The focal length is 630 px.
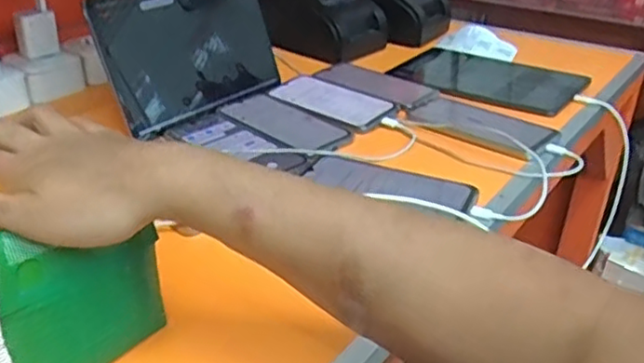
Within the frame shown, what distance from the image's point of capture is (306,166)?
0.663m

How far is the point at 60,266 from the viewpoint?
360 millimetres

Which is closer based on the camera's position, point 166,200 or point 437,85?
point 166,200

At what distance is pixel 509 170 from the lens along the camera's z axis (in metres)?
0.690

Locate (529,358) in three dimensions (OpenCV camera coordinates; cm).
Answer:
(10.3, 8.8, 31.5)

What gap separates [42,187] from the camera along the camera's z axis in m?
0.331

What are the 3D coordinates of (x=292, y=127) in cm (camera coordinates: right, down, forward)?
(-3.4, -6.3, 73.1)

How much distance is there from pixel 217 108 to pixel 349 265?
1.602ft

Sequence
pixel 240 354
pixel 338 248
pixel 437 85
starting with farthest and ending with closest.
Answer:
1. pixel 437 85
2. pixel 240 354
3. pixel 338 248

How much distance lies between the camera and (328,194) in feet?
1.106

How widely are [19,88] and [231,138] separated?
0.294 meters

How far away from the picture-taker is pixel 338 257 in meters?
0.332

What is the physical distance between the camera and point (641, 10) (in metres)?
1.578

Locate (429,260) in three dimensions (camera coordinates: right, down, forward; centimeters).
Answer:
(5.6, 4.1, 32.7)

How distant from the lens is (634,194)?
1.661m

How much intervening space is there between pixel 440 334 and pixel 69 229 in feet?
0.666

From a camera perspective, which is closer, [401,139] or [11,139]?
[11,139]

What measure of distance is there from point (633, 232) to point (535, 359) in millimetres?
1432

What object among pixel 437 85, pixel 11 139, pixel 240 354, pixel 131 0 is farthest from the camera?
pixel 437 85

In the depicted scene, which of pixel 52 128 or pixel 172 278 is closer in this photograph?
pixel 52 128

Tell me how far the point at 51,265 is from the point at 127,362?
11.4 centimetres

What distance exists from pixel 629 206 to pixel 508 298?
1512mm

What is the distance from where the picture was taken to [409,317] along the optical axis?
13.06 inches
